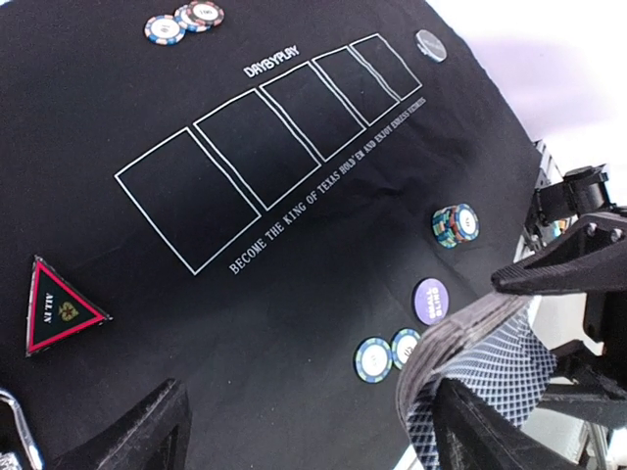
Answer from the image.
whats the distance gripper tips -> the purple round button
0.254 meters
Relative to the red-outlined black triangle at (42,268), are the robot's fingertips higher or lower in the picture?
lower
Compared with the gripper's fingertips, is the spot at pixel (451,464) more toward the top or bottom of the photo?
bottom
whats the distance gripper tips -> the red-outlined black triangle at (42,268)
0.192 meters
